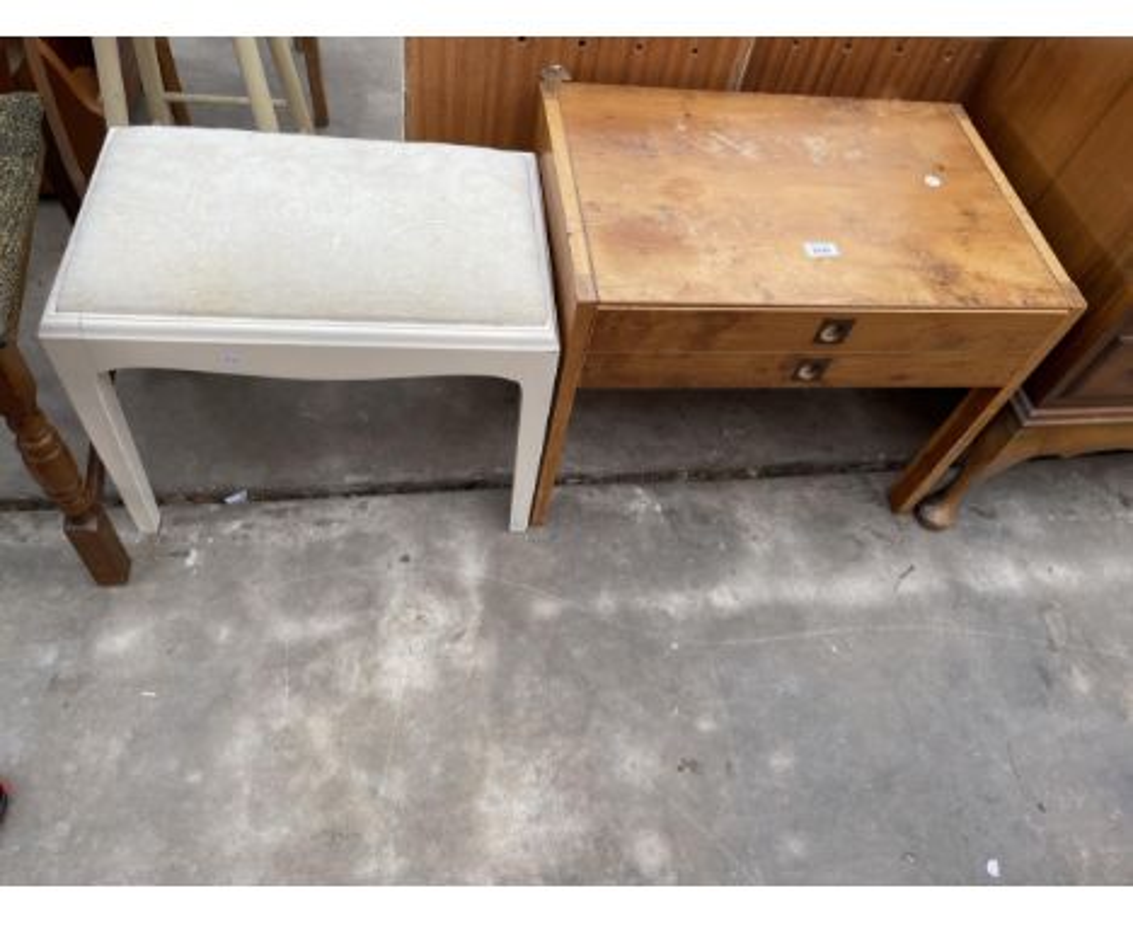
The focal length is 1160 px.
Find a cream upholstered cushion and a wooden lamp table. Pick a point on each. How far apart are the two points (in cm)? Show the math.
Cream upholstered cushion: pixel (308, 228), depth ≈ 127.8 cm
Wooden lamp table: pixel (790, 255), depth ≈ 132.1 cm
Offset in the image plane ≈ 54.2 cm
Depth offset = 132.1 - 127.8 = 4.3 cm
Distance = √(offset in the image plane² + depth offset²) = √(54.2² + 4.3²) = 54.4 cm
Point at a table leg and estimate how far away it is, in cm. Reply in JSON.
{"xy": [562, 398], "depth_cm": 137.6}
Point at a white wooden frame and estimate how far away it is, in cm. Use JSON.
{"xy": [296, 362], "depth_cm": 126.2}
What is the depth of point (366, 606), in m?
1.522
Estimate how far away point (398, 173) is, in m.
1.359
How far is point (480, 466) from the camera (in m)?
1.688
